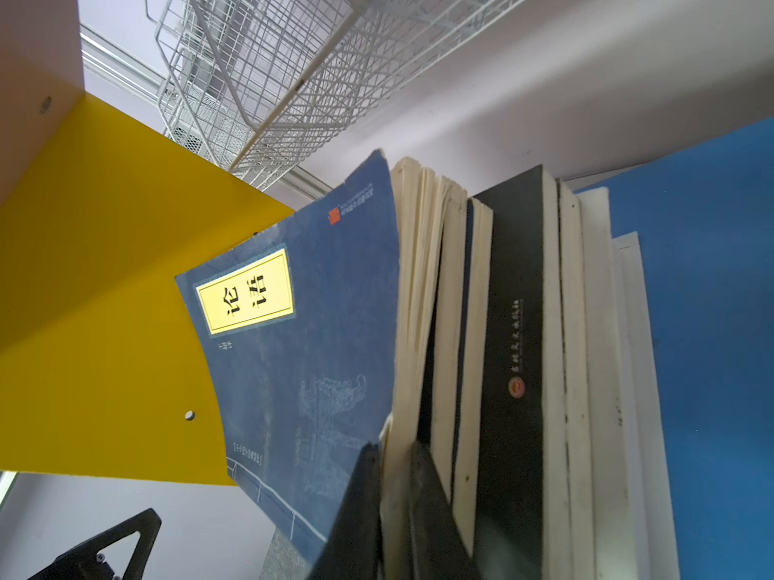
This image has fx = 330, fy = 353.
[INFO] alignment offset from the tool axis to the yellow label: left: 72 mm, up: 5 mm
